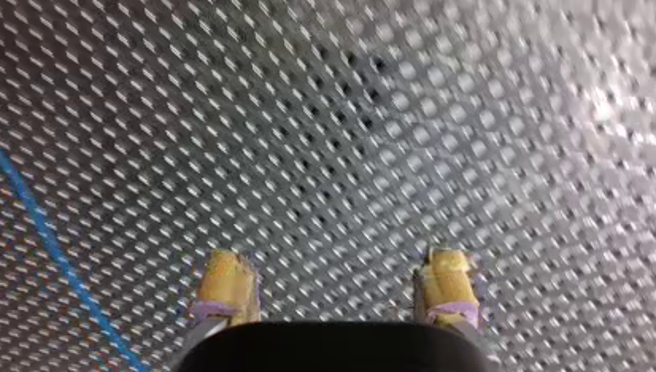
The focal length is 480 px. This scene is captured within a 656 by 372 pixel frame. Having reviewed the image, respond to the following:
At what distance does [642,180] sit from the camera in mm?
322

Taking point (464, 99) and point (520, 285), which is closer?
point (464, 99)

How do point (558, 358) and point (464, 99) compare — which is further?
point (558, 358)

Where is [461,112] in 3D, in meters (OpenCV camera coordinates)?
(0.091, -0.050, 0.328)

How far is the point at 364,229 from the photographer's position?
1.190 feet

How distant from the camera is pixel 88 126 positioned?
374mm

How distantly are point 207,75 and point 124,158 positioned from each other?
3.79 inches

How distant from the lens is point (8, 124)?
1.258 ft

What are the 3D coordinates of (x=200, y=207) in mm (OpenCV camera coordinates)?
(-100, 17, 378)

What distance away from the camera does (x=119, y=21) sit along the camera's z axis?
34.7 centimetres

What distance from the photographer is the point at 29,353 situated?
1.473 ft

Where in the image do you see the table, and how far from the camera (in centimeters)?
(469, 115), 32.8 centimeters

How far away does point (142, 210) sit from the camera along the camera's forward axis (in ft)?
1.27

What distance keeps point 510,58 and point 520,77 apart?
14 mm

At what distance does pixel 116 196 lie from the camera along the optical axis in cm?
38.8

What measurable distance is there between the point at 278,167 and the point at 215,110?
0.204 feet

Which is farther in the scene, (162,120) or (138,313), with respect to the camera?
(138,313)

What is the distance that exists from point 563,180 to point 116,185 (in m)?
0.34
